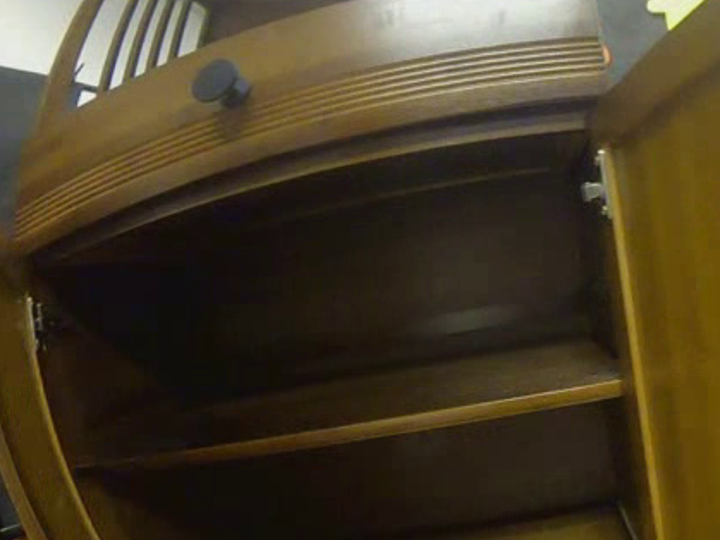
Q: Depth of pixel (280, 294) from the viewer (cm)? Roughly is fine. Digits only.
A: 75
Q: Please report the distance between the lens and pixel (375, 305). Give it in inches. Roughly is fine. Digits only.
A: 29
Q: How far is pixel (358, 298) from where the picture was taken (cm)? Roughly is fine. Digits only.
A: 74
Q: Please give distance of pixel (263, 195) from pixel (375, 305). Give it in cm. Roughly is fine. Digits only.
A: 33
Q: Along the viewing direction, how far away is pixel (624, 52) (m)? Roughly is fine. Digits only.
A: 0.95
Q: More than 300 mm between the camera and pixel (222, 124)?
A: Yep.
